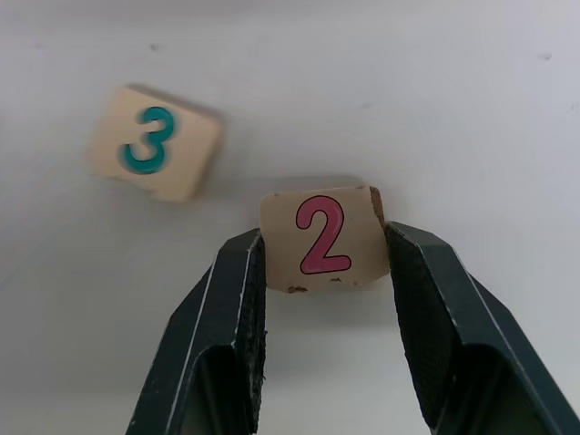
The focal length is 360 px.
At what distance from the camera does the square tile seen at 323,237 appear? Tell me briefly.
96 millimetres, roughly.

How far does the point at 358,113 lie from the point of view of this shot? Tell me briefly.
Depth: 109 millimetres.

Range to the point at 326,251? Tell me briefly.
It's roughly 96 millimetres from the lens.

Does the camera see the point at 371,218 from a shorter distance than the point at 239,307?
No

Has the point at 310,119 got more than 200 millimetres of space between it and the camera?
No

please estimate depth for the point at 370,98
Tell me briefly.
It's about 109 millimetres away.

